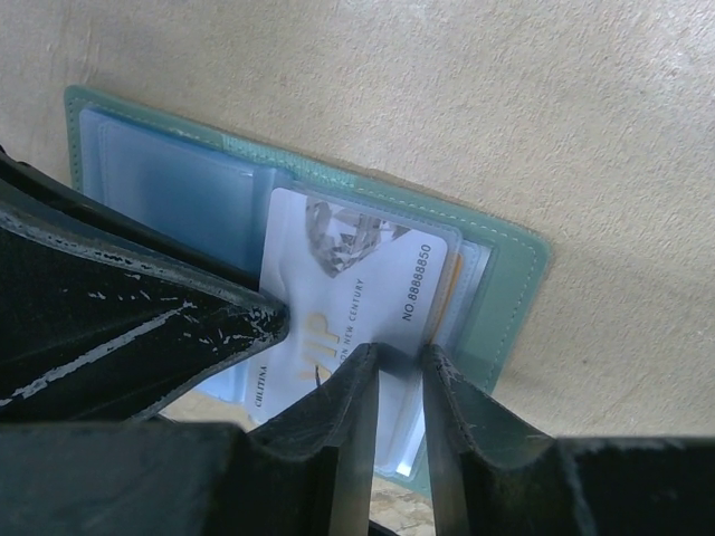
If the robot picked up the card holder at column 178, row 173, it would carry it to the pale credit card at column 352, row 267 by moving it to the right in the frame.
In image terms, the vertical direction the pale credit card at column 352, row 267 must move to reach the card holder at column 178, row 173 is up.
